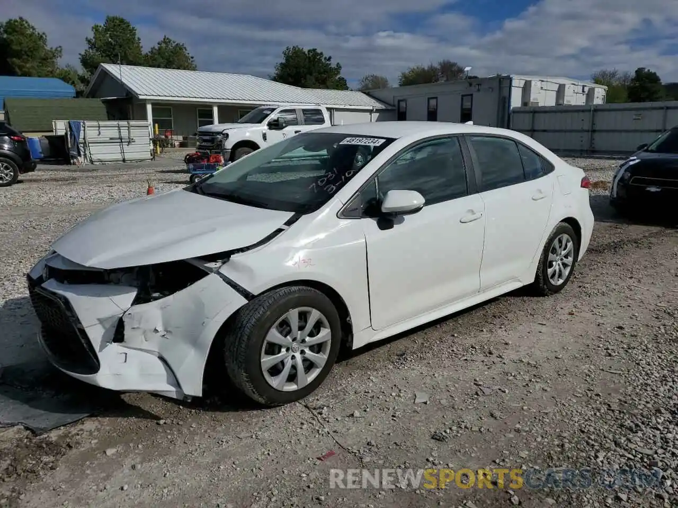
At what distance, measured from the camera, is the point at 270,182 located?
422 cm

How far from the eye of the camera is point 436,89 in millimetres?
34906

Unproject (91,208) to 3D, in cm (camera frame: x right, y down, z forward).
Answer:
(-464, -85, 1060)

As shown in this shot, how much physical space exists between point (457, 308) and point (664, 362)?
149 cm

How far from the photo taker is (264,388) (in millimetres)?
3273

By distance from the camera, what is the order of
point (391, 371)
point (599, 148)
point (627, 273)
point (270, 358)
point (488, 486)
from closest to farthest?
1. point (488, 486)
2. point (270, 358)
3. point (391, 371)
4. point (627, 273)
5. point (599, 148)

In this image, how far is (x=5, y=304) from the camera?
16.8ft

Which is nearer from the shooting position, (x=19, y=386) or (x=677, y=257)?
(x=19, y=386)

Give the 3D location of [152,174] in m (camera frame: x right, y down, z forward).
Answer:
(-5.89, -2.51, 17.78)

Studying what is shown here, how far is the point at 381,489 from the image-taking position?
8.91 feet

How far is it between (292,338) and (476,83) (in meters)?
31.7

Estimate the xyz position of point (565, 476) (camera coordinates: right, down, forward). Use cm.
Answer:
(113, 111, 280)

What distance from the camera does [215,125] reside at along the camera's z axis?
17.5m

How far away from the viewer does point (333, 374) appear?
3852 millimetres

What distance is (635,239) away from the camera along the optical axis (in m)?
7.99

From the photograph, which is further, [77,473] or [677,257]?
[677,257]

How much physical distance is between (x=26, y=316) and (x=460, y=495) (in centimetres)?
396

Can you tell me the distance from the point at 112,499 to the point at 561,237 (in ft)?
14.1

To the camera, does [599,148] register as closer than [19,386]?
No

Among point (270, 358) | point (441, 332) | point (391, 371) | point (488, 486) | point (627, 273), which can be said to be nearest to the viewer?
point (488, 486)

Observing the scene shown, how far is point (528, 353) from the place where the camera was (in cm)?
421

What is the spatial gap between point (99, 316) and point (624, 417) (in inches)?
120

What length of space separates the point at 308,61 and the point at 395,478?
5698 centimetres
